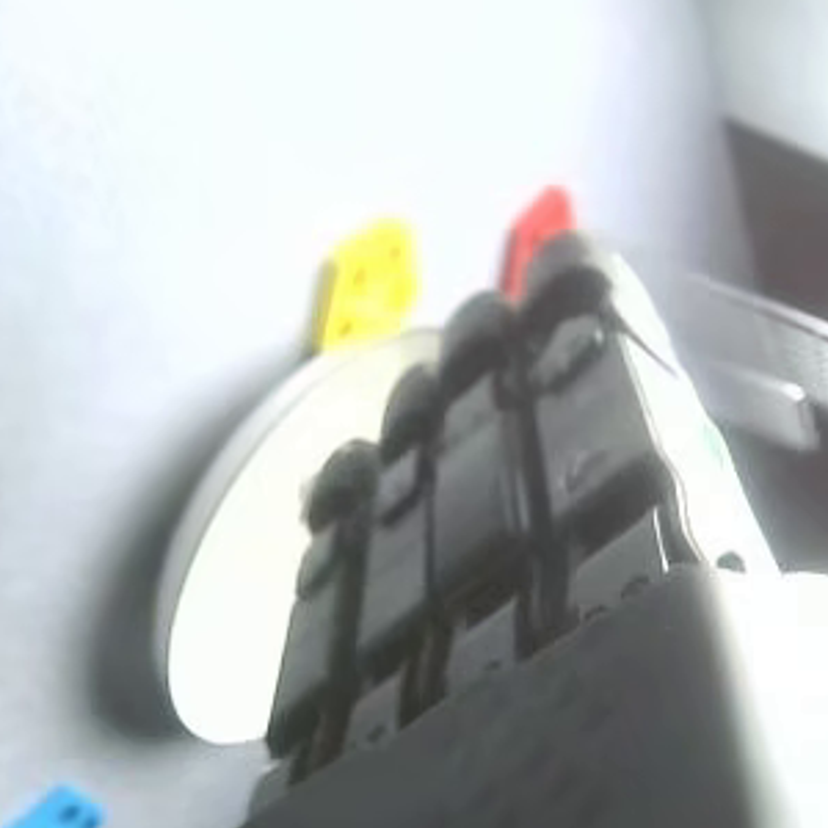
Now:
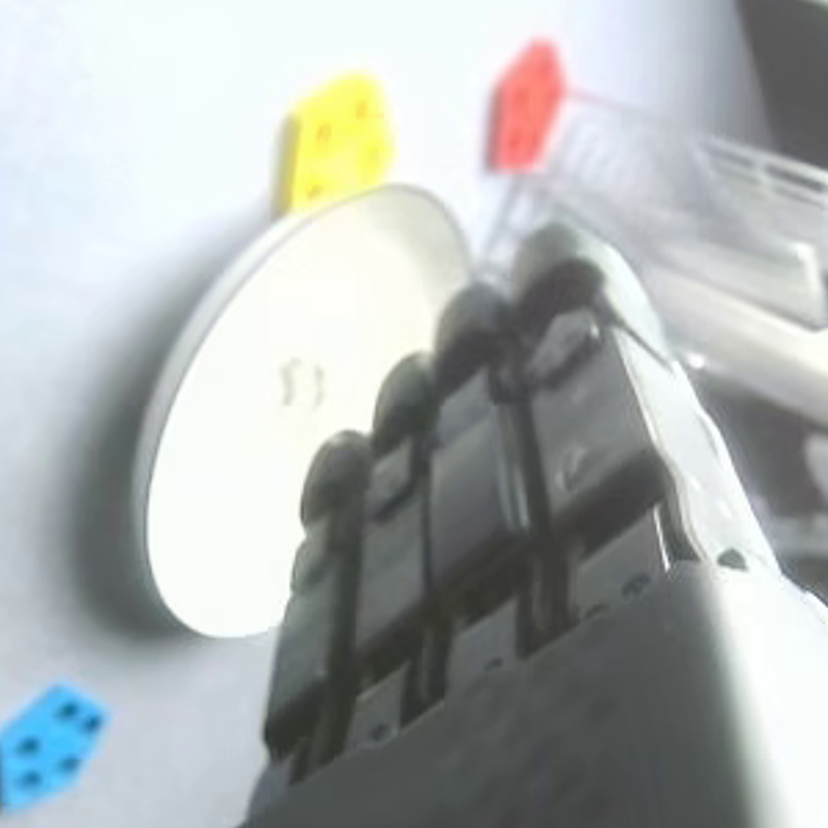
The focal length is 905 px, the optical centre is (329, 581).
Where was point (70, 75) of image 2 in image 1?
[134, 231]
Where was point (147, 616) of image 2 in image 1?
[155, 722]
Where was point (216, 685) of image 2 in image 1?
[212, 784]
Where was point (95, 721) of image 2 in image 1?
[93, 823]
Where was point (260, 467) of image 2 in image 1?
[273, 578]
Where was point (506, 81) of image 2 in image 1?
[521, 225]
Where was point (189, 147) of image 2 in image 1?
[234, 291]
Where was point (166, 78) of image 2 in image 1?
[220, 231]
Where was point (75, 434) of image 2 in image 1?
[104, 552]
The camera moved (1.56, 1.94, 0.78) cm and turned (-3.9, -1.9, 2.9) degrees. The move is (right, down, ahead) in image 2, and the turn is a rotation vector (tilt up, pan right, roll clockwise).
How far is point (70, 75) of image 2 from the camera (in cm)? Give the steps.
Match in image 1: (134, 231)
Lens distortion: small
Without the rotation = (134, 231) rotated by (3.9, 1.9, -2.9) degrees = (141, 171)
Shift in y = 171 - 75 = 96 px
Pixels from centre = 171 - 581 = -410 px
Depth = (focal length * move down - pixels from centre * move ahead) / shift = (905 * 1.94 - (-410) * 0.78) / 96 = (1755.7 - (-319.8)) / 96 = 2075.5 / 96 = 21.6 cm
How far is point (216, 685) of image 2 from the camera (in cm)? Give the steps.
Match in image 1: (212, 784)
Lens distortion: small
Without the rotation = (212, 784) rotated by (3.9, 1.9, -2.9) degrees = (252, 724)
Shift in y = 724 - 685 = 39 px
Pixels from centre = 724 - 581 = 143 px
Depth = (focal length * move down - pixels from centre * move ahead) / shift = (905 * 1.94 - 143 * 0.78) / 39 = (1755.7 - 111.54) / 39 = 1644.16 / 39 = 42.2 cm
